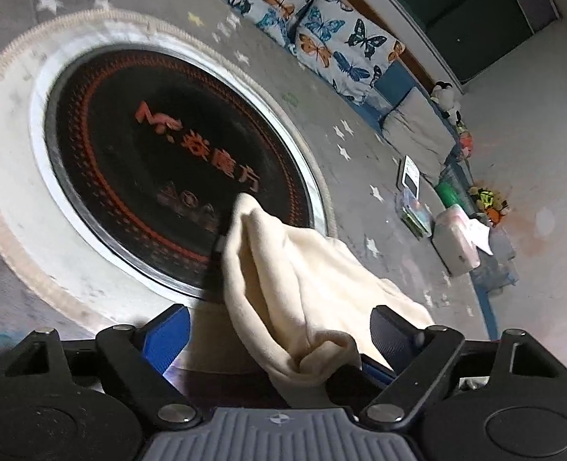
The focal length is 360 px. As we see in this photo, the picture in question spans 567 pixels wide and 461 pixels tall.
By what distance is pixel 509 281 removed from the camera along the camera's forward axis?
1921 mm

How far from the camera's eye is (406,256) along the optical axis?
0.442 metres

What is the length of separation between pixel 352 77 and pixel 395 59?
0.319 m

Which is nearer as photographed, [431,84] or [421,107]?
[421,107]

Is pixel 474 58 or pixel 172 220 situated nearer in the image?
pixel 172 220

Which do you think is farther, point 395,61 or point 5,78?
point 395,61

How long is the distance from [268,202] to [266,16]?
5.172 feet

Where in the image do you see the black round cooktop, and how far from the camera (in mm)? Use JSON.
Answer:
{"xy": [164, 155], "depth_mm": 229}

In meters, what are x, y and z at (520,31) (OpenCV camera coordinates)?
(2.232, -1.853, 2.424)

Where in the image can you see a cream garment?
[308, 275]

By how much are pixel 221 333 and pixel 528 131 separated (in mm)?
2957

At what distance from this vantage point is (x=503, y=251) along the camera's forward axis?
1.905 metres

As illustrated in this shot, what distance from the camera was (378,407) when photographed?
0.061m

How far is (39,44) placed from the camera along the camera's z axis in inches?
7.10

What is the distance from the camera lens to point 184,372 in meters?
0.160

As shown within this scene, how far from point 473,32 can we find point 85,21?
3358mm

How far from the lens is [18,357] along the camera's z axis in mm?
70

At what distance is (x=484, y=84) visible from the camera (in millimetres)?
2751

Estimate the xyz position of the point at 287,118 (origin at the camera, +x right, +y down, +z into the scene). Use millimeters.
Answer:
(5, -126, 389)

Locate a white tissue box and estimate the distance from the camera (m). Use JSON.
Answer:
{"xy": [457, 242], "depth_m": 0.534}
